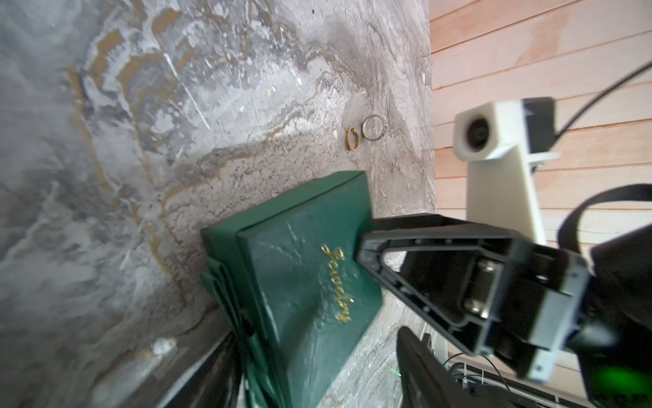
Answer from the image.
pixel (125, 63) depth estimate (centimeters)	7.4
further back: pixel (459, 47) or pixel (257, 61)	pixel (459, 47)
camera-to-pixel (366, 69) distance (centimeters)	21.2
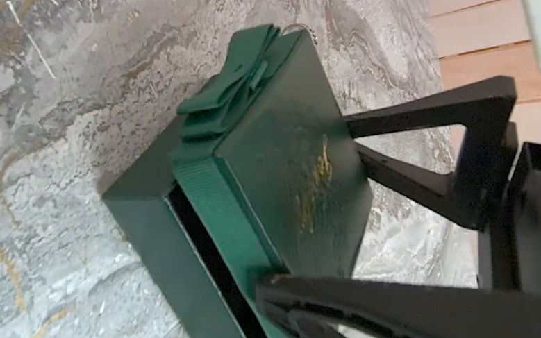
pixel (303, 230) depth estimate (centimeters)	16.2
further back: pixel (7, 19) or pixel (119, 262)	pixel (119, 262)
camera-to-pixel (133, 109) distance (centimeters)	17.6
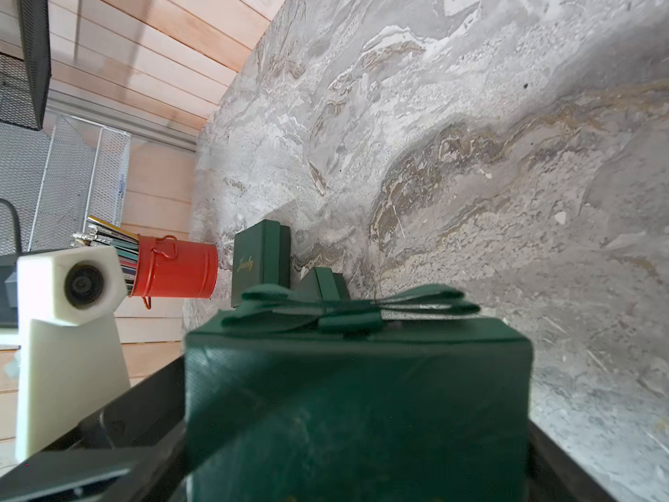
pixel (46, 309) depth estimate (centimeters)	14.0
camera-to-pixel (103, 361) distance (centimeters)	16.0
